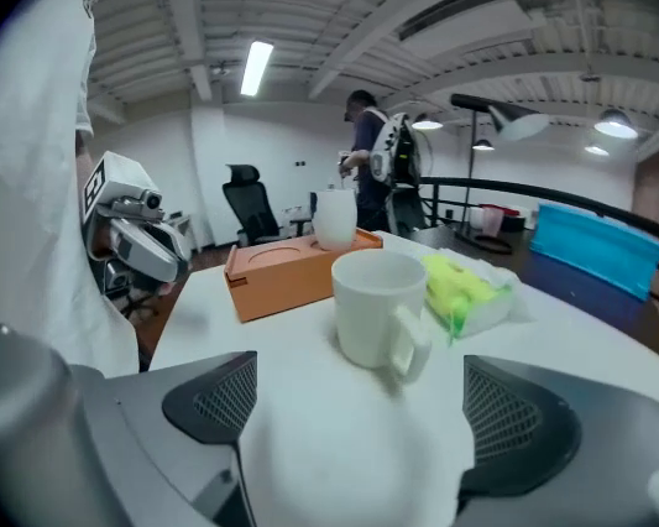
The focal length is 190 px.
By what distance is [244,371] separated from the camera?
0.236ft

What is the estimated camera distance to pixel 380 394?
0.149 meters

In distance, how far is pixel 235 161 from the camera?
3206mm

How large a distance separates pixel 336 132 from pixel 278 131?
1.276 metres

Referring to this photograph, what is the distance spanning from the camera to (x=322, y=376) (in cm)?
17.5

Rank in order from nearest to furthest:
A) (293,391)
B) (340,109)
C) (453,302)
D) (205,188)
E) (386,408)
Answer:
(386,408) < (293,391) < (453,302) < (205,188) < (340,109)

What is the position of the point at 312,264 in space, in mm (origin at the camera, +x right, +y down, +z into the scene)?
(-25, 1, 271)

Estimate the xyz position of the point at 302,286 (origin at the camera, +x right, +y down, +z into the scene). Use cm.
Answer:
(-4.0, 3.4, 27.6)

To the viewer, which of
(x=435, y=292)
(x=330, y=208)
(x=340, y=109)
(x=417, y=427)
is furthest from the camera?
(x=340, y=109)

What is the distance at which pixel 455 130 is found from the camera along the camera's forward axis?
4223 mm

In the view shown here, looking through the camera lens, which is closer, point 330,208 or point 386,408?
point 386,408

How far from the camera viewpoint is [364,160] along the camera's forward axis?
3.363 feet

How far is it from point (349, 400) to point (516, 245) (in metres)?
0.698

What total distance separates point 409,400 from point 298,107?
15.350 feet

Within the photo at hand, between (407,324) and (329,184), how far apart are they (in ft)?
5.880

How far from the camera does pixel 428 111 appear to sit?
3717mm

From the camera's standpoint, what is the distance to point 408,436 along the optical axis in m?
0.109

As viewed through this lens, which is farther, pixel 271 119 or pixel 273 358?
pixel 271 119

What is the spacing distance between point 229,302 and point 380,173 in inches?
38.77

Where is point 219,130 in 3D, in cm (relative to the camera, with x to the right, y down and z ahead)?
(-200.8, -234.2, 274.3)

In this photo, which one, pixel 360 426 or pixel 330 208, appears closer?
pixel 360 426

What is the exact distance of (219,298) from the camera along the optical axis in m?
0.330

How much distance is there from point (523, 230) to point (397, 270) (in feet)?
3.037
